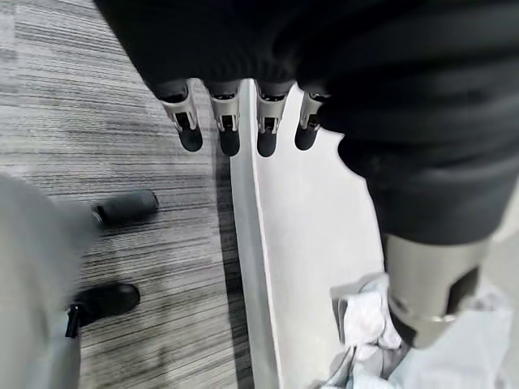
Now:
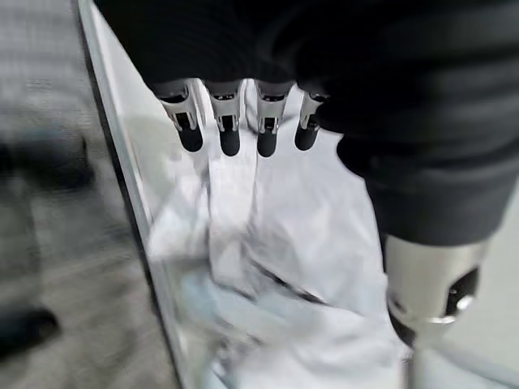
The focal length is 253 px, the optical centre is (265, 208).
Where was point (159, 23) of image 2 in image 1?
on the gripper
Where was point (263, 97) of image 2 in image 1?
on the gripper
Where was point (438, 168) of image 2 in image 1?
on the gripper
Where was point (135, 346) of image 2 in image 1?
out of view
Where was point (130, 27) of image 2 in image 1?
on the gripper
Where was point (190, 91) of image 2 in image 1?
on the gripper
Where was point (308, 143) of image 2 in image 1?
on the gripper
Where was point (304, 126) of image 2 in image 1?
on the gripper
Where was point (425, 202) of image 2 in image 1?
on the gripper
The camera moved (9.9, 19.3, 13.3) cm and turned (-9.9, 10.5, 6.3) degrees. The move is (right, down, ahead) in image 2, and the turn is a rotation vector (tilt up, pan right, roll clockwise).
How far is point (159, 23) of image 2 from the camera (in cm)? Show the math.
Same point in image 1: it moves with the camera, so can't triangulate
Depth ≈ 6.4 cm
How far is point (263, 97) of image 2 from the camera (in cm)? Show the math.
Same point in image 1: it moves with the camera, so can't triangulate
Depth ≈ 13.6 cm
